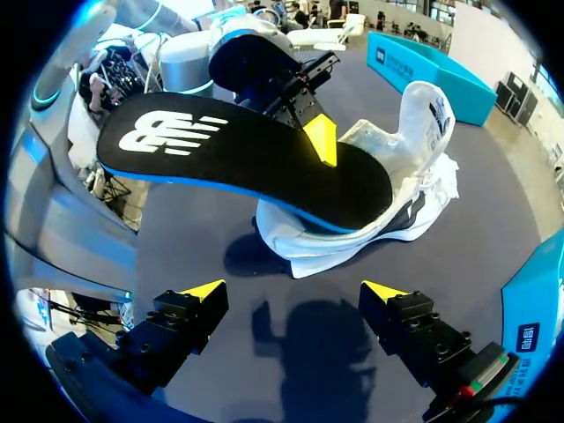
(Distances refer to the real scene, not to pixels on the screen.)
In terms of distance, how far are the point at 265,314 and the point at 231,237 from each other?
0.111 m

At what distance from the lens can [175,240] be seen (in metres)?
0.251

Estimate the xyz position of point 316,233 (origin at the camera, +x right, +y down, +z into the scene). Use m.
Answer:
(0.017, 0.013, 0.141)

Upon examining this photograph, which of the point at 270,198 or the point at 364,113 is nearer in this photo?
the point at 270,198

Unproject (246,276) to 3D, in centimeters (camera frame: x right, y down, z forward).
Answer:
(-6.0, 7.4, 21.7)

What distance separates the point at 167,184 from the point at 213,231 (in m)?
0.172

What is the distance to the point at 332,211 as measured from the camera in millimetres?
122

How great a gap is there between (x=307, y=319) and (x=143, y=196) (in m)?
1.922

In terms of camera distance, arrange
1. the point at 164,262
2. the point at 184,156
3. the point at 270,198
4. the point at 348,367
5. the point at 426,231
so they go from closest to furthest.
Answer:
1. the point at 184,156
2. the point at 270,198
3. the point at 348,367
4. the point at 426,231
5. the point at 164,262

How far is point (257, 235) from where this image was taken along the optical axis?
23.9cm

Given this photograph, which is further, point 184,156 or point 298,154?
point 298,154

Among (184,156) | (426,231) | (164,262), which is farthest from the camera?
(164,262)

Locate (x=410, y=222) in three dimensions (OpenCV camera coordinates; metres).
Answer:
(0.127, 0.006, 0.176)

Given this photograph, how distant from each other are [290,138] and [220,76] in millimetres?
105

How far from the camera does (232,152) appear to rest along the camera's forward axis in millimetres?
92

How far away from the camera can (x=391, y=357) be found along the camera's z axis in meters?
0.151

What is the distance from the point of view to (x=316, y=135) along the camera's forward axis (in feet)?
0.432

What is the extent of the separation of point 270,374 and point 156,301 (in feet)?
0.581

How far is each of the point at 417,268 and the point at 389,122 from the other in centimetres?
28.4

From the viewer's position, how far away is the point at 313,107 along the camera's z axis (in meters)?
0.134

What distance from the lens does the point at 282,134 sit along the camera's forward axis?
0.117m

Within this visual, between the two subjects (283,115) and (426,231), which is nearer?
(283,115)

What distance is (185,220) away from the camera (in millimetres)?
264
